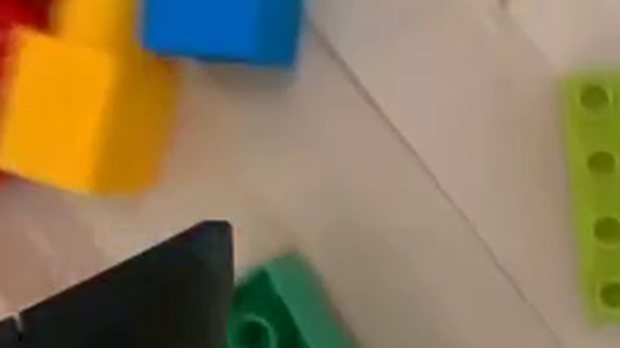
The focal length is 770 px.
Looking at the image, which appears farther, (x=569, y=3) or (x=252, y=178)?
(x=252, y=178)

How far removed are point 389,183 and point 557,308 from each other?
2.21 inches

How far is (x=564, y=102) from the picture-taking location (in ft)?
0.602

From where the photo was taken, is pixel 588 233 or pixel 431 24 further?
pixel 431 24

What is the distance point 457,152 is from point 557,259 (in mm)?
39

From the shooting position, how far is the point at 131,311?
0.271 ft

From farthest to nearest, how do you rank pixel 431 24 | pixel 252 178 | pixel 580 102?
1. pixel 252 178
2. pixel 431 24
3. pixel 580 102

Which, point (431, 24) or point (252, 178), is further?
point (252, 178)

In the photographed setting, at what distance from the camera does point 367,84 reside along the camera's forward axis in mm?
213

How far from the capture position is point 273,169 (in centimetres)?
22.4

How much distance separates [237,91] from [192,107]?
0.015 m

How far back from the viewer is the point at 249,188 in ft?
0.747

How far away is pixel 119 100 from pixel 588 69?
0.122 m

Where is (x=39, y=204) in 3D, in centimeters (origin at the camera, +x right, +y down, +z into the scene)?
(-8.1, 0.9, 25.4)

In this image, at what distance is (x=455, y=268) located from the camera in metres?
0.207

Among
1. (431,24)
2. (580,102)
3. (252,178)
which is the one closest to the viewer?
(580,102)

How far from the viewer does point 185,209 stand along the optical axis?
0.772 feet

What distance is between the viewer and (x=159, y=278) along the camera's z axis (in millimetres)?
90

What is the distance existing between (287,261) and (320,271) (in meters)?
0.011

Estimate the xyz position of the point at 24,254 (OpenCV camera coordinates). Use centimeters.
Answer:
(-8.6, 2.4, 25.7)

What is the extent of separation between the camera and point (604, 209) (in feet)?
0.595

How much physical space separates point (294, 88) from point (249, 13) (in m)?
0.035

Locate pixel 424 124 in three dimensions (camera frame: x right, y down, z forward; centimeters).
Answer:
(3.2, -1.4, 20.8)
